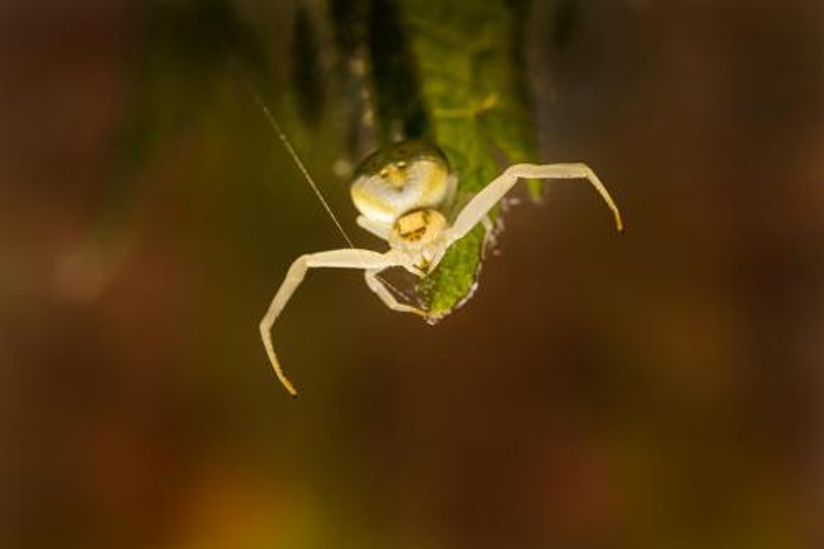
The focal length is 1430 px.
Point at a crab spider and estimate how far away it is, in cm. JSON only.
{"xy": [412, 221], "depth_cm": 8.1}
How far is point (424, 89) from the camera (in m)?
0.061
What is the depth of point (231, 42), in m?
0.076
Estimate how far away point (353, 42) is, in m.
0.064
